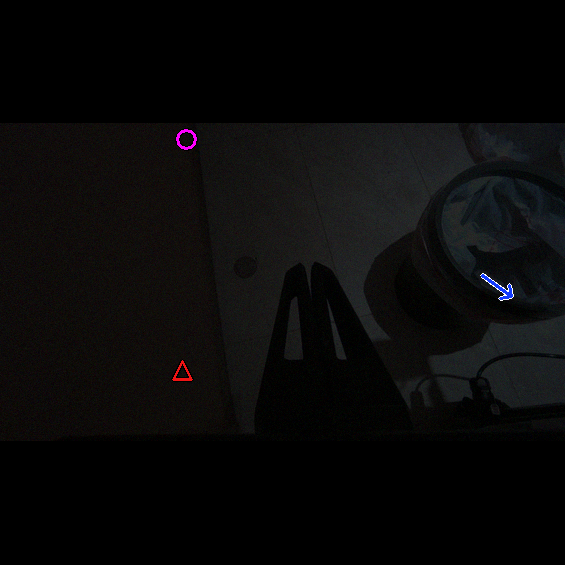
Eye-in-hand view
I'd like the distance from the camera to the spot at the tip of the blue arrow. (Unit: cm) The z-distance from the camera to the spot at the tip of the blue arrow is 38.8 cm.
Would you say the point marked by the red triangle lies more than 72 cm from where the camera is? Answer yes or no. No.
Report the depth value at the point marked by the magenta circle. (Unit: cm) The distance between the lens and the point marked by the magenta circle is 74.3 cm.
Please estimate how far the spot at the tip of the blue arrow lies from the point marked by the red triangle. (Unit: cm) Measured in 3D, the distance from the spot at the tip of the blue arrow to the point marked by the red triangle is 47.2 cm.
